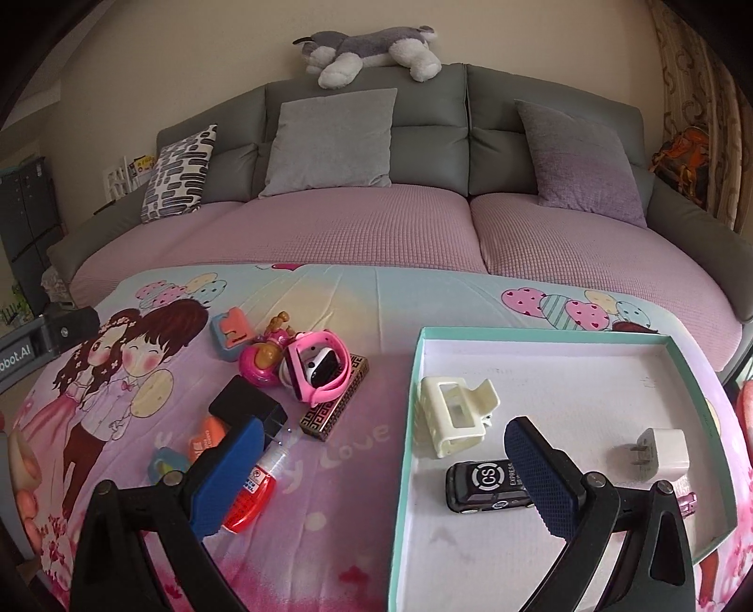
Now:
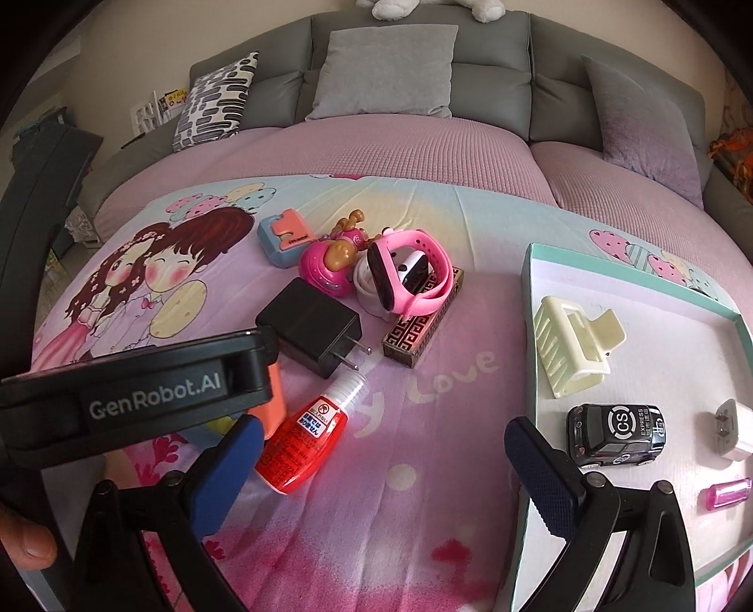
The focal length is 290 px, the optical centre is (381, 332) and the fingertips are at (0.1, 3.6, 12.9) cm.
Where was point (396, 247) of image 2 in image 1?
[307, 347]
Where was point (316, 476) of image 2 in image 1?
[256, 521]
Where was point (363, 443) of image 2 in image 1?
[288, 497]
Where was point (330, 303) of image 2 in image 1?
[258, 396]
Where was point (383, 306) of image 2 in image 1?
[296, 397]
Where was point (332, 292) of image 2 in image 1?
[263, 385]
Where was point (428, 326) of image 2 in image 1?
[333, 408]
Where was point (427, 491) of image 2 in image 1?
[334, 531]
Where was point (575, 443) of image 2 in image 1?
[449, 494]
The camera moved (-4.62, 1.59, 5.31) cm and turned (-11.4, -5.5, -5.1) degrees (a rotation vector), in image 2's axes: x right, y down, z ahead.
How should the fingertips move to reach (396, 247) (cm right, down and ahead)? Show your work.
Match in image 1: (307, 347)
Lens distortion: small
Without the rotation = (307, 347) rotated by (11.4, 5.5, 5.1) degrees = (337, 284)
Shift in x = 337 - 396 = -59 px
Pixels from centre = 337 - 381 = -44 px
Depth = (focal length · move right - pixels from centre · move ahead) / shift = (290 · (-4.62) - (-44) · 5.31) / (-59) = (-1339.8 - (-233.64)) / (-59) = -1106.16 / (-59) = 18.7 cm
Right of the camera ≈ 1.0 cm
Down from the camera ≈ -5.7 cm
Offset = (right, down, depth) - fingertips = (1.0, -5.7, 18.7) - (0.1, 3.6, 12.9) = (0.9, -9.3, 5.8) cm
Would closing now pinch that exact spot? no
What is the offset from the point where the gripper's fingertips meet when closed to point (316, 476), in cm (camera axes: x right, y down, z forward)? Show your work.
Match in image 1: (256, 521)
Lens distortion: too large to triangulate
Depth ≈ 13.0 cm
Right of the camera ≈ -3.3 cm
Down from the camera ≈ 7.2 cm
Offset = (right, down, depth) - fingertips = (-3.3, 7.2, 13.0) - (0.1, 3.6, 12.9) = (-3.4, 3.6, 0.1) cm
Would closing now pinch that exact spot? no
